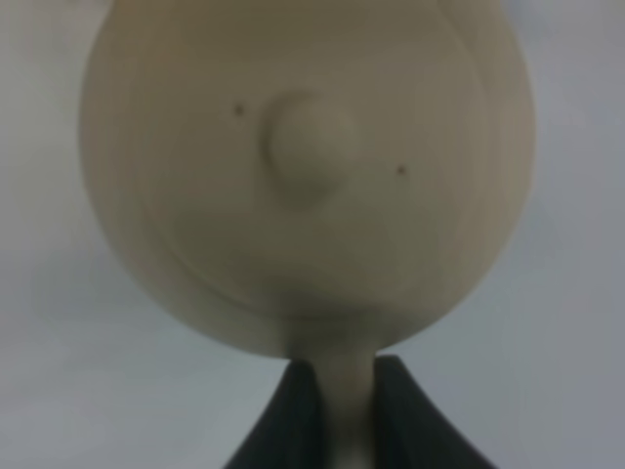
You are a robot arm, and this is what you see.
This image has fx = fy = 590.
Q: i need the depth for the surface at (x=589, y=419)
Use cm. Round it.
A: Estimated at 30 cm.
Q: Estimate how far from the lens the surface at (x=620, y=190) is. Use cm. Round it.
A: Around 27 cm.
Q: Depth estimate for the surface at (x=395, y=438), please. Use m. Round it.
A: Roughly 0.09 m from the viewpoint.
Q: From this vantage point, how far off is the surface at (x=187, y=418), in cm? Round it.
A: About 27 cm.
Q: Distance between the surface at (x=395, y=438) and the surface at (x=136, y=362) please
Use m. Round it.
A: They're about 0.16 m apart.
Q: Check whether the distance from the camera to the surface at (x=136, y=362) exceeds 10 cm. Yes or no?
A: yes
